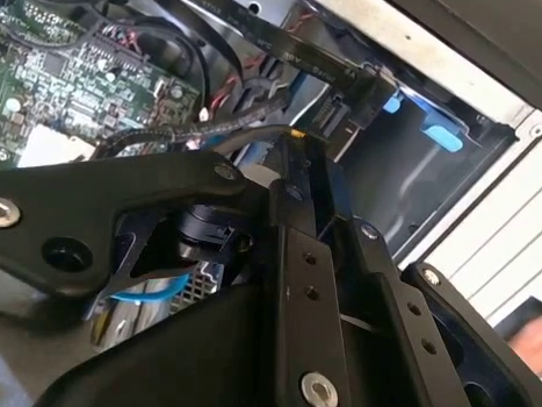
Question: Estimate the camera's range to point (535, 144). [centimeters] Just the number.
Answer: 35

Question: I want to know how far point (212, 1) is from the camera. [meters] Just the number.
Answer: 0.15

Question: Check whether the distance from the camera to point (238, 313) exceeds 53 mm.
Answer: yes

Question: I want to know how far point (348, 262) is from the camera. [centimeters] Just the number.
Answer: 11

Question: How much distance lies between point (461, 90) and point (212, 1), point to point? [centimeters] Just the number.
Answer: 9

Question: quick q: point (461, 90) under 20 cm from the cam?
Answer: yes

